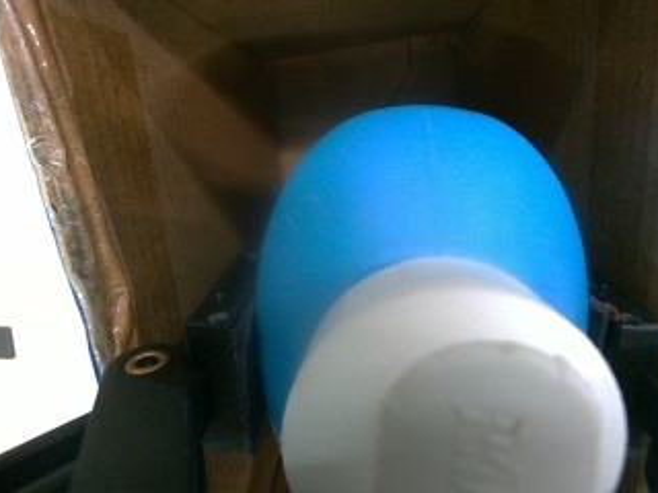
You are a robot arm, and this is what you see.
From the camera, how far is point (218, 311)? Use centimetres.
about 7.4 cm
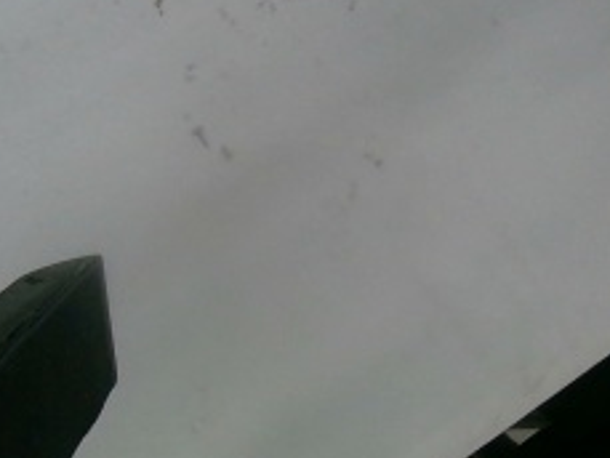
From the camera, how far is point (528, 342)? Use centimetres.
about 22.6 cm
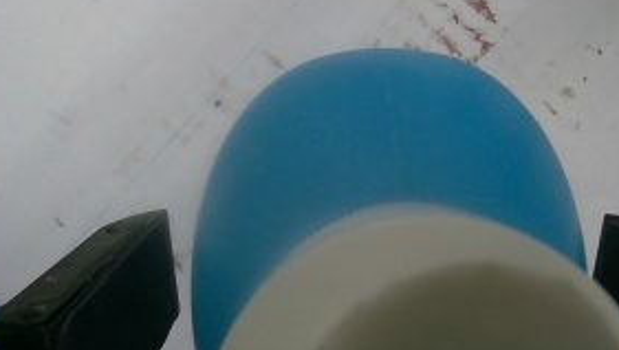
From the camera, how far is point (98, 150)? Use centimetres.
about 22.6 cm
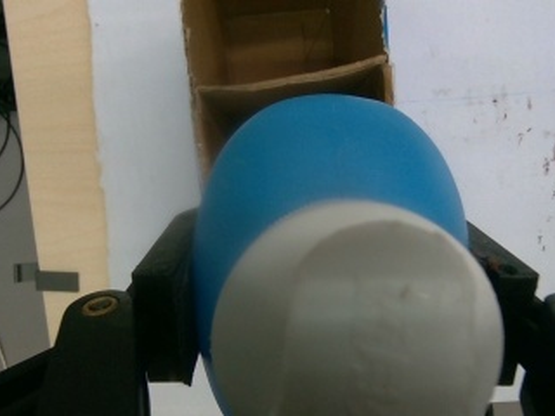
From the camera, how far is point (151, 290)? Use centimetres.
about 7.2 cm
